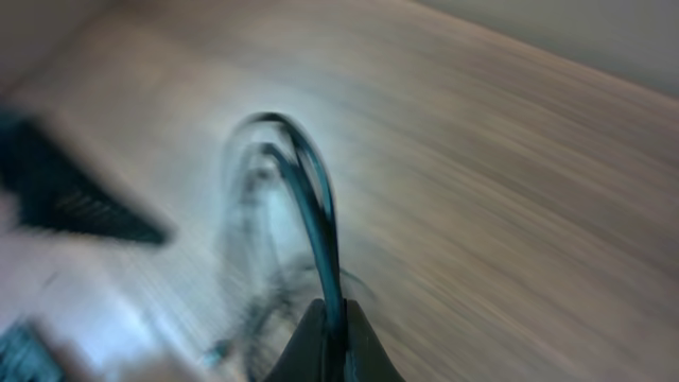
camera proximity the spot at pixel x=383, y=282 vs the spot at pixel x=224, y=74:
The spot at pixel x=383, y=282.
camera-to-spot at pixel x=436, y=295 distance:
40cm.
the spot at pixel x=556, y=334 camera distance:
37cm.
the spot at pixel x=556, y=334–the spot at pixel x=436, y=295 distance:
13cm.
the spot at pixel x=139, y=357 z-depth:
42cm.
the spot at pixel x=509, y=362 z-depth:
36cm.
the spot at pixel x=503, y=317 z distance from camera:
38cm.
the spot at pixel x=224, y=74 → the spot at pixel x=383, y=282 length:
43cm.
